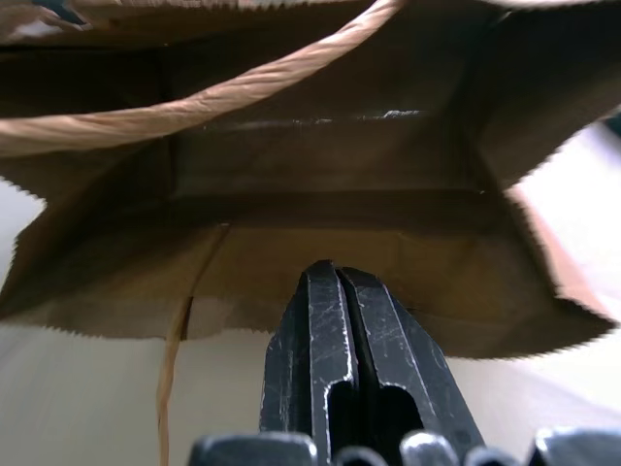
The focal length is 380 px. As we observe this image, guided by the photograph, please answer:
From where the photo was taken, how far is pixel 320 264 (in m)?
0.086

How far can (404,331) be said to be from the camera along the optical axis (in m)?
0.067

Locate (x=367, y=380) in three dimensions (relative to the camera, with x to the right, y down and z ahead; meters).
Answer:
(0.010, 0.023, 0.060)

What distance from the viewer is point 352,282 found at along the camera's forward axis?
78mm

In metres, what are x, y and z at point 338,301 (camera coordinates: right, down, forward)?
(0.006, 0.013, 0.072)

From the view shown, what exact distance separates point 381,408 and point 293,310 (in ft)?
0.076

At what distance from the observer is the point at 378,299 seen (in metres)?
0.073

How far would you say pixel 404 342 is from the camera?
0.211 ft

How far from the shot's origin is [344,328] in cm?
6.6

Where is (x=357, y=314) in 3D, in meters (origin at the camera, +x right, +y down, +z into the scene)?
(0.009, 0.015, 0.070)

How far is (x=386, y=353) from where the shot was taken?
0.062 m

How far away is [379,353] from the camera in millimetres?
62

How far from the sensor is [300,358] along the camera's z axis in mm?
62

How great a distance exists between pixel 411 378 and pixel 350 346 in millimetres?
11
